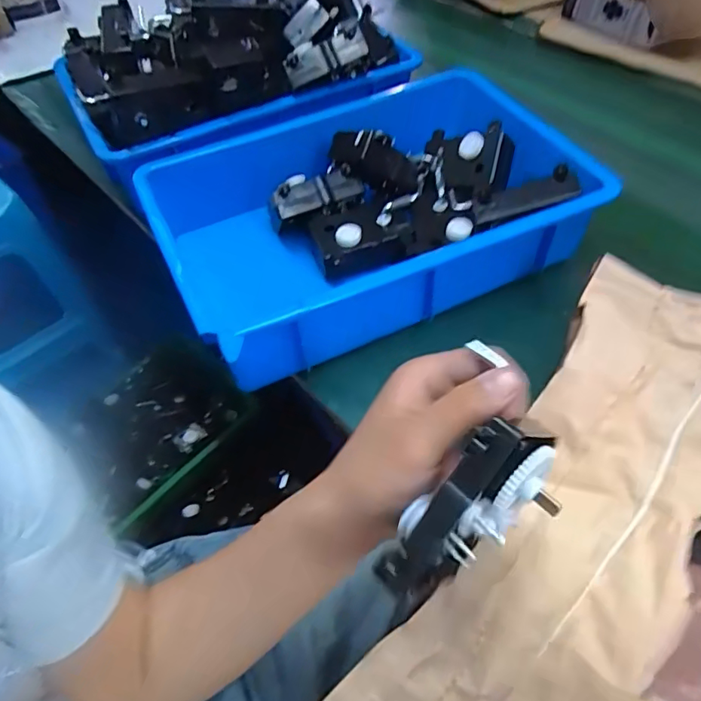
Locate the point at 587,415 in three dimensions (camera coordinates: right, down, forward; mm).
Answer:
(174, 48, 391)

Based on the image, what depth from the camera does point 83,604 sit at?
0.339 m

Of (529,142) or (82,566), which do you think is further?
(529,142)

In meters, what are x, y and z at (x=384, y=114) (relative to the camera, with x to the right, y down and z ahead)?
(0.040, -0.276, 0.624)

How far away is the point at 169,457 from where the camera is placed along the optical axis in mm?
1055

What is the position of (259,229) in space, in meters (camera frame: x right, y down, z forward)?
(-0.107, -0.143, 0.628)

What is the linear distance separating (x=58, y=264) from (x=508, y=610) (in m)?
1.283

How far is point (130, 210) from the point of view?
69.0 centimetres

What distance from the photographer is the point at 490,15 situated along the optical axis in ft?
3.301

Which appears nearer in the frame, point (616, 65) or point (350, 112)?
point (350, 112)

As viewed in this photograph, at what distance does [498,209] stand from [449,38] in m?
0.658

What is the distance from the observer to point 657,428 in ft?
1.299

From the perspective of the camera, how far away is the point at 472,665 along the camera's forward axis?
0.347m

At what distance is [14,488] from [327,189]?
1.363ft

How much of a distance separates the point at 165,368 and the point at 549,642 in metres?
0.972

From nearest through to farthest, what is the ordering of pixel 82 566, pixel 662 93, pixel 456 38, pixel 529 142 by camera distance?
pixel 82 566, pixel 529 142, pixel 662 93, pixel 456 38

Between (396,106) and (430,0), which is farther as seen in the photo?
(430,0)

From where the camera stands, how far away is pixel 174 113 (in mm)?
580

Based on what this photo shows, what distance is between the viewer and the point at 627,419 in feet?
1.306

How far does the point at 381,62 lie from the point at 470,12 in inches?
19.36

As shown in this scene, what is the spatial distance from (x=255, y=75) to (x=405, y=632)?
620 millimetres

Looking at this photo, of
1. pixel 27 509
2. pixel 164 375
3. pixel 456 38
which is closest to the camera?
pixel 27 509

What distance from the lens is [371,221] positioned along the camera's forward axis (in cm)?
56.7
